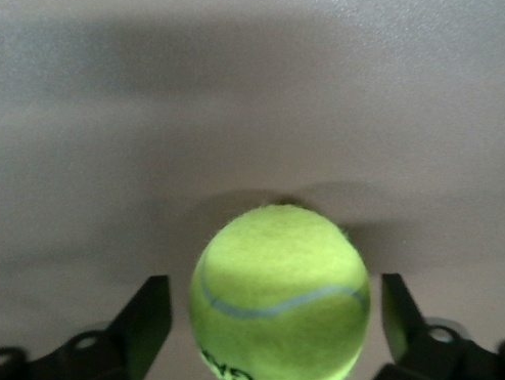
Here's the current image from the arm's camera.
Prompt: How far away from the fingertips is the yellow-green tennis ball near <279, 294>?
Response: Something like 4.7 cm.

